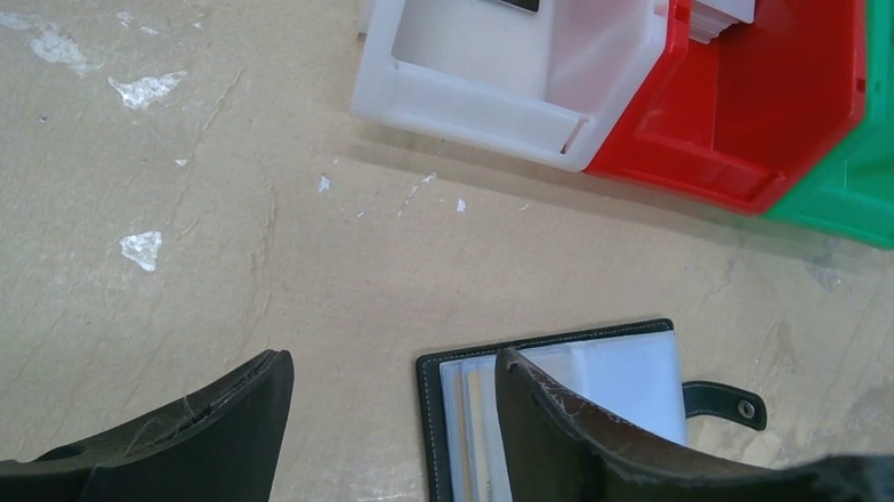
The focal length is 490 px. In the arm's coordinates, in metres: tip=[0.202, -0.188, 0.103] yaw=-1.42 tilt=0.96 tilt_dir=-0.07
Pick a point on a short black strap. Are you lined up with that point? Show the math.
Short black strap: pixel (717, 399)
Going straight down, the gripper lands at: (342, 348)
Gap right in the picture ≈ 0.220 m
Gap up in the picture ≈ -0.031 m
Picture right, in the arm's axes = (cos(yaw), sin(yaw)) = (cos(-1.42), sin(-1.42)) = (0.150, -0.989)
Picture up, in the arm's axes = (-sin(yaw), cos(yaw)) = (0.989, 0.150)
Move = gap right * picture right + gap up * picture up = 0.220 * (0.150, -0.989) + (-0.031) * (0.989, 0.150) = (0.002, -0.222) m
Goal = tip + move = (0.202, -0.188) + (0.002, -0.222) = (0.204, -0.410) m
Distance to move = sqrt(0.002^2 + (-0.222)^2) = 0.222 m
Lined up (within 0.02 m)? 0.222 >= 0.02, so no
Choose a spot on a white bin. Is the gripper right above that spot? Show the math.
White bin: pixel (492, 69)
Going straight down, the gripper lands at: (342, 348)
Gap right in the picture ≈ 0.076 m
Gap up in the picture ≈ 0.149 m
Picture right, in the arm's axes = (cos(yaw), sin(yaw)) = (cos(-1.42), sin(-1.42)) = (0.150, -0.989)
Picture up, in the arm's axes = (-sin(yaw), cos(yaw)) = (0.989, 0.150)
Move = gap right * picture right + gap up * picture up = 0.076 * (0.150, -0.989) + 0.149 * (0.989, 0.150) = (0.159, -0.053) m
Goal = tip + move = (0.202, -0.188) + (0.159, -0.053) = (0.361, -0.241) m
Distance to move = sqrt(0.159^2 + (-0.053)^2) = 0.168 m
Lined up (within 0.02 m)? 0.168 >= 0.02, so no
